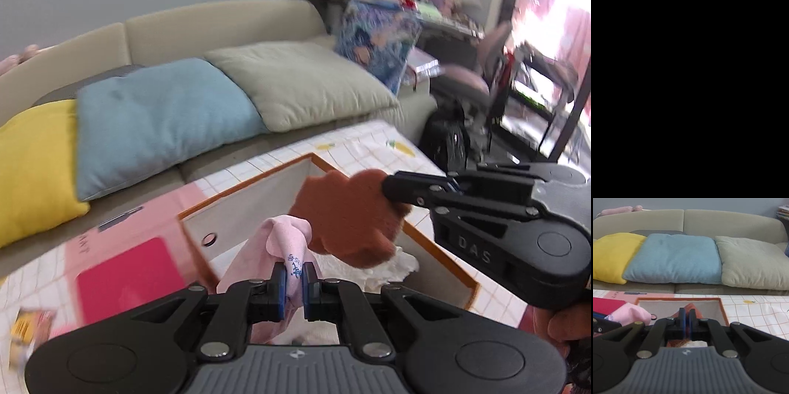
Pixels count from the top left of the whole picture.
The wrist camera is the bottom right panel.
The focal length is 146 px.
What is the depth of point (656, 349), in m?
0.06
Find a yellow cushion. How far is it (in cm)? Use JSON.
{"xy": [606, 257], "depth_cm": 62.5}
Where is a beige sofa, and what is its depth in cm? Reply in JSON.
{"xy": [728, 224], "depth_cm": 114.8}
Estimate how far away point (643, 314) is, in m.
0.20
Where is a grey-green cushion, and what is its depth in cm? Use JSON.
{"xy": [754, 263], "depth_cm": 57.7}
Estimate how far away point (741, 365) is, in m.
0.05
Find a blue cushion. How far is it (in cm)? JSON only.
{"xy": [674, 257], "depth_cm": 61.7}
